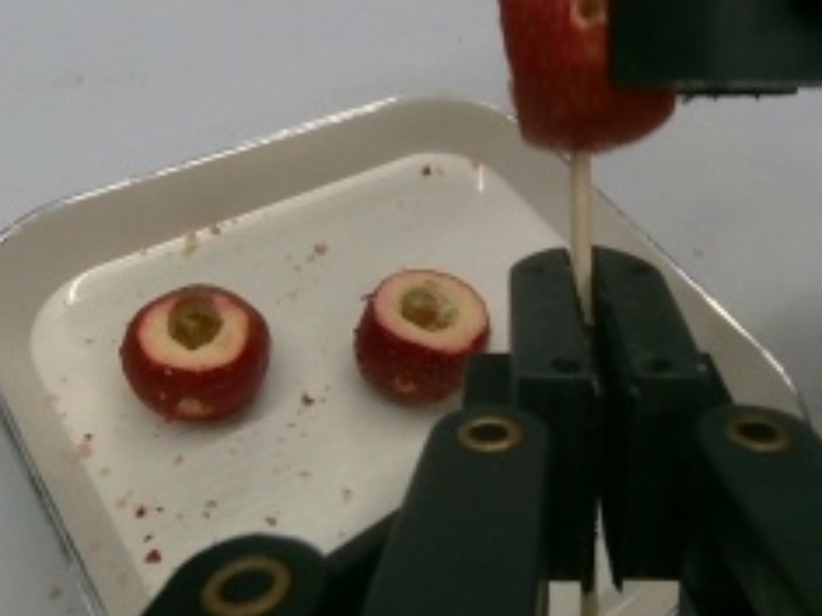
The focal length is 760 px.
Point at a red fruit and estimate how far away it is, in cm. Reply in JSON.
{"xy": [194, 348], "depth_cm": 15.6}
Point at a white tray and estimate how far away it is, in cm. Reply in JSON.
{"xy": [404, 183], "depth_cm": 22.4}
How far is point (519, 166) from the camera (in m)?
0.229
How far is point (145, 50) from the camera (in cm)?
24.1
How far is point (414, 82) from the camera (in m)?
0.262
